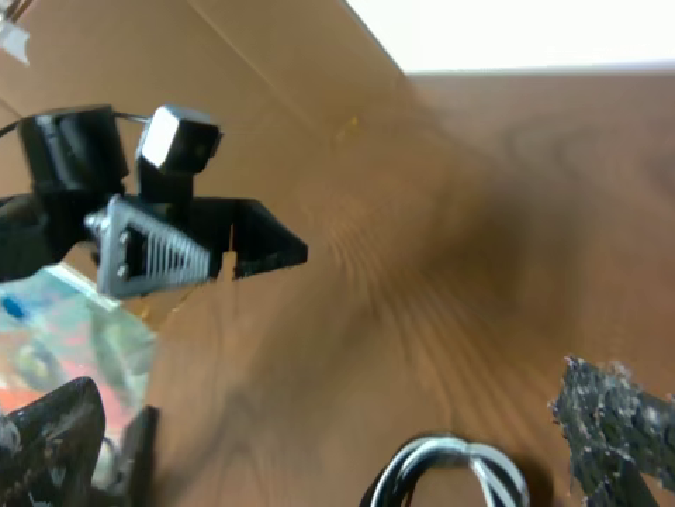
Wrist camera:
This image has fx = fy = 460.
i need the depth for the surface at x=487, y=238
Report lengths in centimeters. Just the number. 44.6
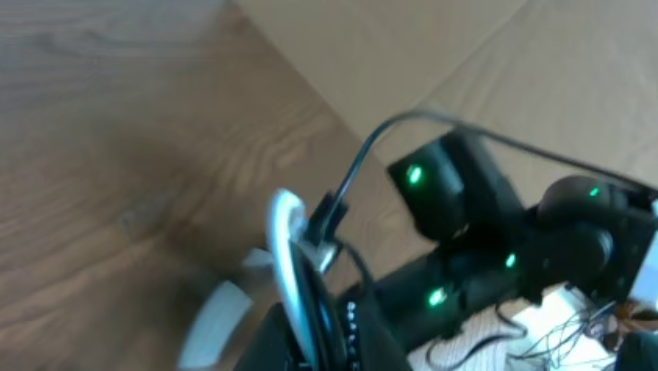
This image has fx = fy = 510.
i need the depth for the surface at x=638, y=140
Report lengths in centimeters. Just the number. 78.4
